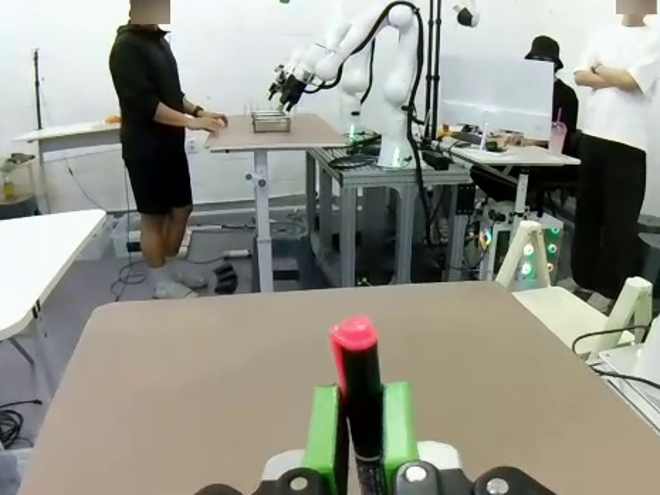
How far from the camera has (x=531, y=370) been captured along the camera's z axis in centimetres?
53.3

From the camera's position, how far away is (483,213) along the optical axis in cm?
281.2

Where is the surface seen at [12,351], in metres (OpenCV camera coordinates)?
(-1.579, 0.484, 2.179)

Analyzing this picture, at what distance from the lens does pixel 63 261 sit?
32.58 inches

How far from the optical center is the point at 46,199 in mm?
3490

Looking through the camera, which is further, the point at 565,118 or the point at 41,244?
the point at 565,118

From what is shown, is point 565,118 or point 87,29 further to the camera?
point 87,29

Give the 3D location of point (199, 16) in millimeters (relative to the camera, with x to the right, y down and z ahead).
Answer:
(-942, -1652, 3358)

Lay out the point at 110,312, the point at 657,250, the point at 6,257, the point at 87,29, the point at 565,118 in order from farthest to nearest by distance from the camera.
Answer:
the point at 87,29, the point at 565,118, the point at 657,250, the point at 6,257, the point at 110,312

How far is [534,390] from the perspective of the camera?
497 mm

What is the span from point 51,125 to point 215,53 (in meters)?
1.348

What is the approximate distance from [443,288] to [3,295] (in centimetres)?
67.9

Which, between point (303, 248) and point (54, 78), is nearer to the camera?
point (303, 248)

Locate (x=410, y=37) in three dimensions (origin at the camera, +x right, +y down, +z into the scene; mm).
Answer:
(343, -924, 2116)

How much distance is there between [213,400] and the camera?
1.596 feet

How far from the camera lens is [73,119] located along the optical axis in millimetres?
3458

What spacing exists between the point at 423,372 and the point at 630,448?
0.233 meters

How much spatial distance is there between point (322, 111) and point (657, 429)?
3.355m

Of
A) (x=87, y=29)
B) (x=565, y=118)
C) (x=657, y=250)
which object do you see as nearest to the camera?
(x=657, y=250)

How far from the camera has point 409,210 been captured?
94.75 inches

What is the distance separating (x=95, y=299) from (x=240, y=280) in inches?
34.23

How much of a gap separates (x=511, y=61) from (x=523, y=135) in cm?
36.9

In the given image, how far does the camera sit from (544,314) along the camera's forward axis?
114.4cm
